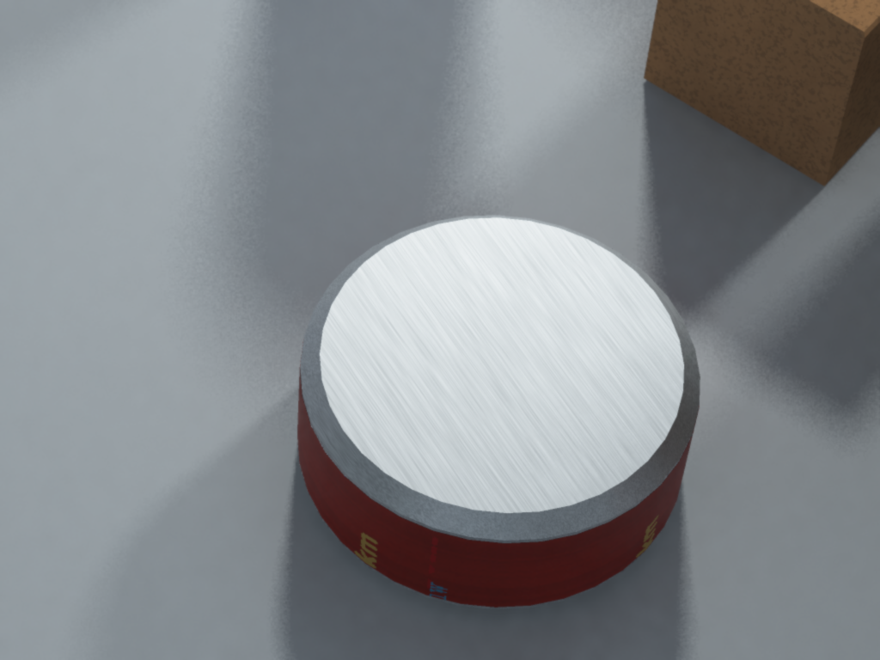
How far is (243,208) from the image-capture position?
2.124 feet

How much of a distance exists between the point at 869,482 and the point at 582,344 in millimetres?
76

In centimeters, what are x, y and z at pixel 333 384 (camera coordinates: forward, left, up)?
(57.6, 2.2, -1.1)

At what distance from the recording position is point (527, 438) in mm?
570

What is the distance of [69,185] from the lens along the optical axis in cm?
64.8

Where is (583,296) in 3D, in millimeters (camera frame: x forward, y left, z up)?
(594, -31, 7)

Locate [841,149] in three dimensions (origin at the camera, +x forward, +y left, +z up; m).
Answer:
(0.656, -0.095, 0.043)

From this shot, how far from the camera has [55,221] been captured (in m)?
0.642

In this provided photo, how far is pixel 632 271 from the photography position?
59.9 cm

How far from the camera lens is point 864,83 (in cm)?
64.1

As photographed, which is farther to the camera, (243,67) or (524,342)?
(243,67)

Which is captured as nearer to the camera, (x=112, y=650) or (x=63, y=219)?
(x=112, y=650)

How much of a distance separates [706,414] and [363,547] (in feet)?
0.293

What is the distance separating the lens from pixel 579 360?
1.914 feet

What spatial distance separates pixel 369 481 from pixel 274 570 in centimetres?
3.8

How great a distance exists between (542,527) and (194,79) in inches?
6.68

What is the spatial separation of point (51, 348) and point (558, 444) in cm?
12.4

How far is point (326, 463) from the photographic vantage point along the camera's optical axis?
1.883ft

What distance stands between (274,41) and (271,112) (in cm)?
2.3

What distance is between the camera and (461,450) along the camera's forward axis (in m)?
0.568

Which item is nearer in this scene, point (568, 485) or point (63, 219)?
point (568, 485)
